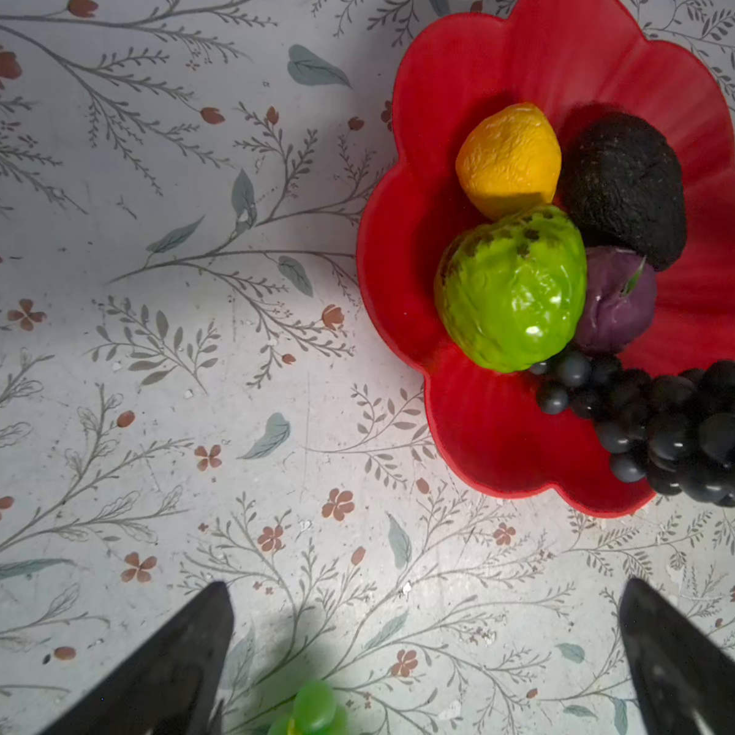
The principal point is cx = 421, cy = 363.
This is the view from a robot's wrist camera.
Using the camera's axis convention (x right, y forward, z up), give the vector in cm that goes from the gripper's fingertips to the black avocado. (10.5, 12.4, 15.0)
